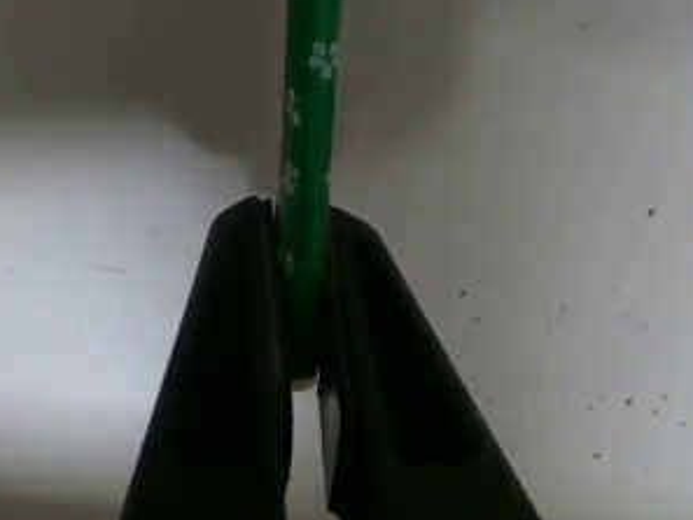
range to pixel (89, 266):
14.3 cm
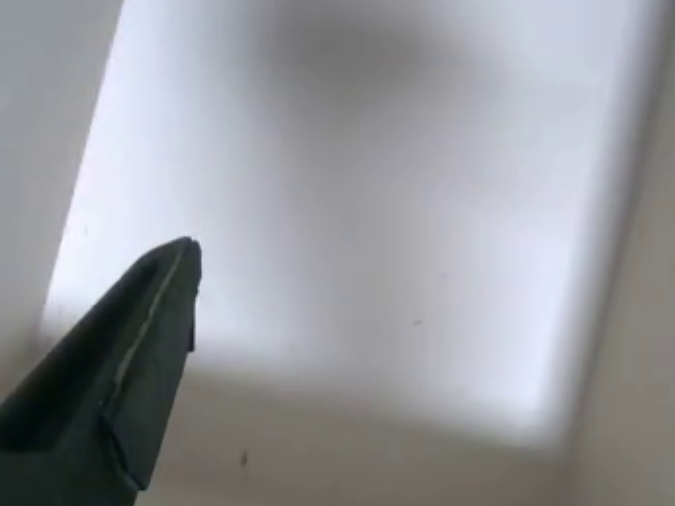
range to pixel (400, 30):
39.1 cm
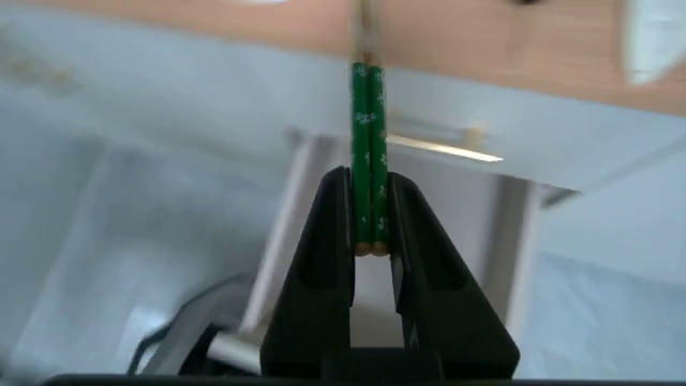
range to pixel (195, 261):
111.8 cm
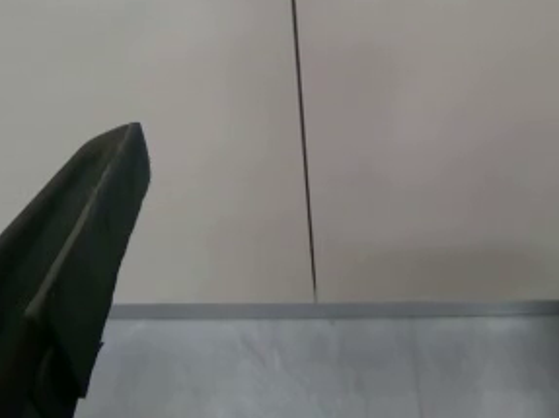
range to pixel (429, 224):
65.4 cm
